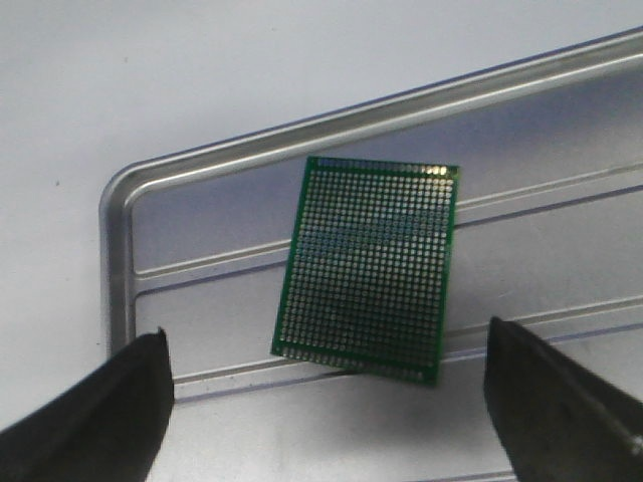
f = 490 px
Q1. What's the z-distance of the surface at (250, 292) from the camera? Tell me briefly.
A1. In camera coordinates, the surface at (250, 292) has a depth of 19.4 cm.

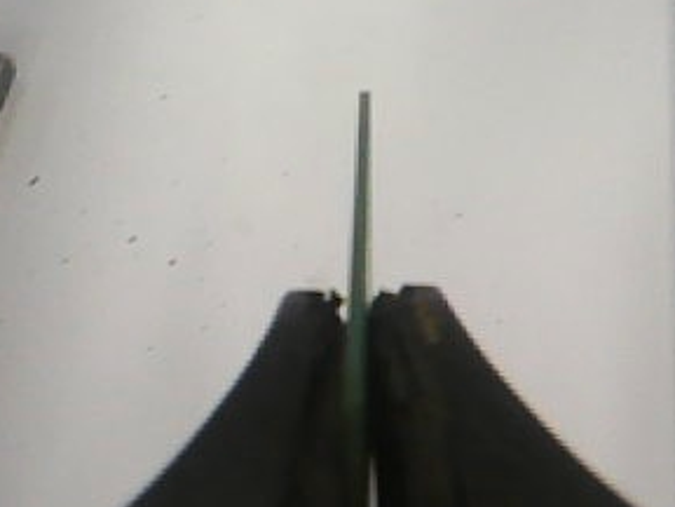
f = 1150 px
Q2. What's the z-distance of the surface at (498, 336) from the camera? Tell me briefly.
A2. In camera coordinates, the surface at (498, 336) has a depth of 33.5 cm.

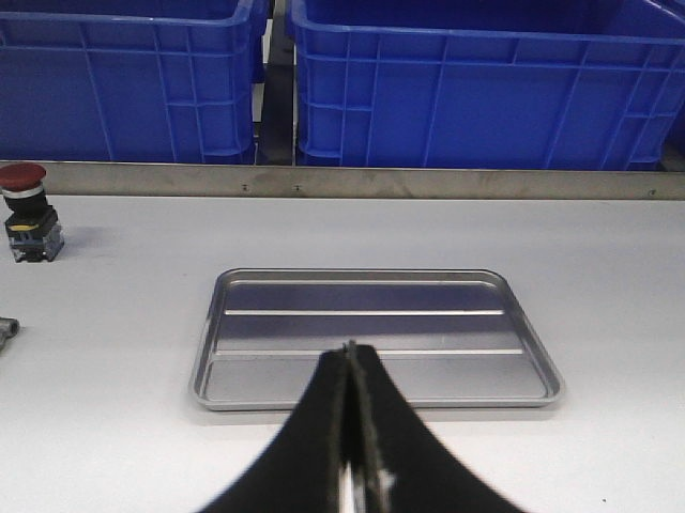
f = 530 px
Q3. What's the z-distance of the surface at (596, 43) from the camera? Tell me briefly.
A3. In camera coordinates, the surface at (596, 43) has a depth of 50.3 cm.

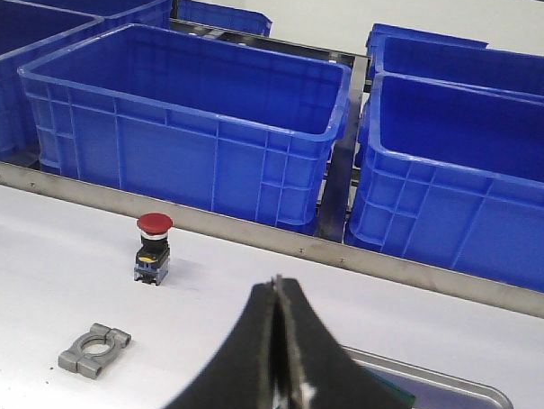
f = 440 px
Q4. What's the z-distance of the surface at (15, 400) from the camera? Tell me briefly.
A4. In camera coordinates, the surface at (15, 400) has a depth of 36.2 cm.

